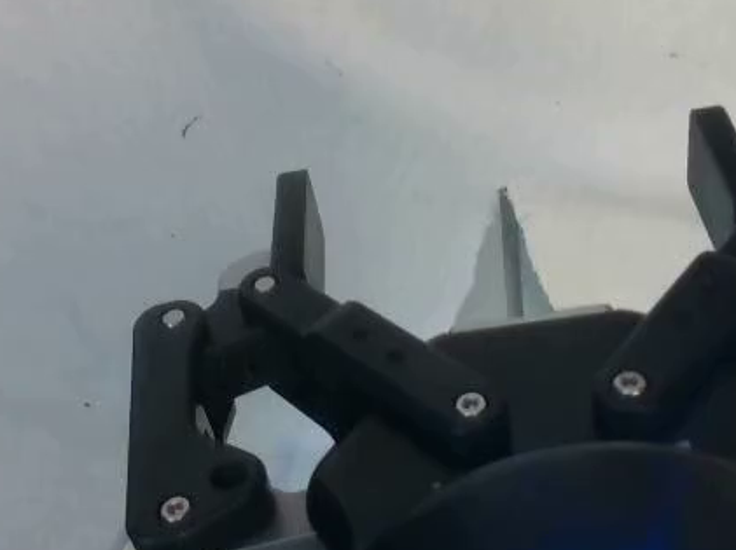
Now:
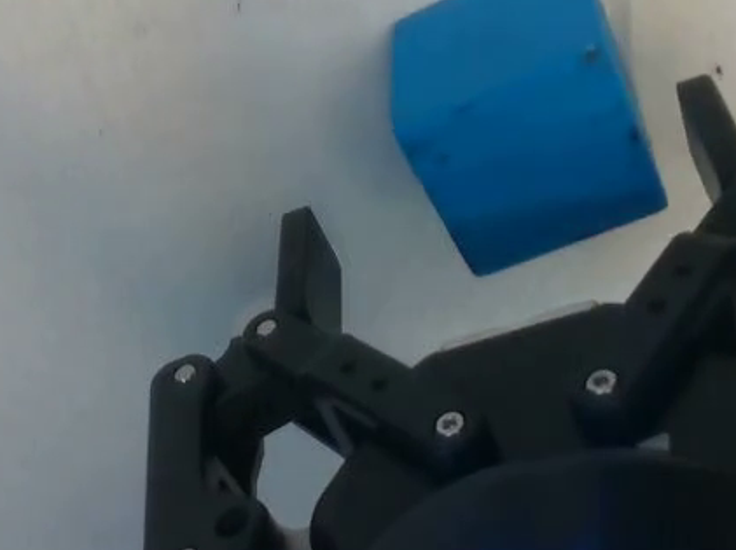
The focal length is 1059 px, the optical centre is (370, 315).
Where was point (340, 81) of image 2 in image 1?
out of view
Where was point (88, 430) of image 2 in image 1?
[123, 122]
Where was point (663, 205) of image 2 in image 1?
out of view
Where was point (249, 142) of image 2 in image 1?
out of view
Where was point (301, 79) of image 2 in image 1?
out of view
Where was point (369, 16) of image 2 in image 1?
out of view
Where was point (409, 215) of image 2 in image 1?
out of view
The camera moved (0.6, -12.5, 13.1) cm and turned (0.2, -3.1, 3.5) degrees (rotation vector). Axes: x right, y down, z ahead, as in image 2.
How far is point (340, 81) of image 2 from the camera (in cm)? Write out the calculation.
Same point in image 1: out of view, so can't triangulate
Depth ≈ 28.4 cm
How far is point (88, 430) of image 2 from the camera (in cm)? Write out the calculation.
Same point in image 1: (123, 122)
Lens distortion: small
Without the rotation = (123, 122) rotated by (-0.2, 3.1, -3.5) degrees = (172, 141)
Parallax in y = 141 − 430 = -289 px
Pixels from centre = 141 − 315 = -174 px
Depth = (focal length × move down − pixels from centre × move ahead) ÷ parallax = (1059 × (-12.5) − (-174) × 13.1) ÷ (-289) = (-13237.5 − (-2279.4)) ÷ (-289) = -10958.1 ÷ (-289) = 37.9 cm
